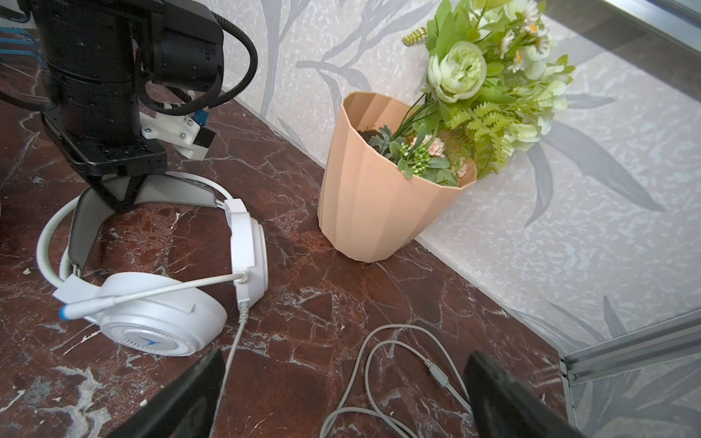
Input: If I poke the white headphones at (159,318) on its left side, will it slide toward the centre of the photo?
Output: yes
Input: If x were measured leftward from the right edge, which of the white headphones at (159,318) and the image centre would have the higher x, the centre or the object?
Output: the object
